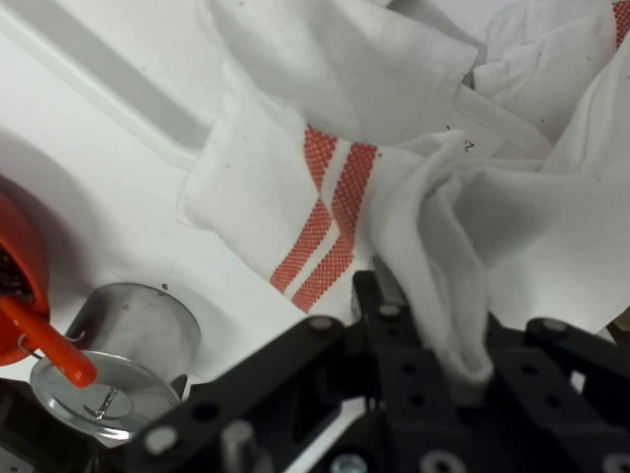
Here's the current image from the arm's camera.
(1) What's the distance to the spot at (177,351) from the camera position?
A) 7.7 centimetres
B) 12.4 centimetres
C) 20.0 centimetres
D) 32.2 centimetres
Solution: D)
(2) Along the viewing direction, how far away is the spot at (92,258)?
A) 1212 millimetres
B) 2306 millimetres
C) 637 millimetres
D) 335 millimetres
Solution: D)
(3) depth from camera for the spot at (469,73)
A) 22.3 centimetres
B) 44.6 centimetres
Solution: A)
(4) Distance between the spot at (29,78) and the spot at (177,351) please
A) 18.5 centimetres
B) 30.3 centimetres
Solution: A)
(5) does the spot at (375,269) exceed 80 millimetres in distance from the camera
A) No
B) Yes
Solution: B)
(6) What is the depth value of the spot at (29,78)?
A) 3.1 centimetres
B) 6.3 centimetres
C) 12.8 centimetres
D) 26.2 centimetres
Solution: D)
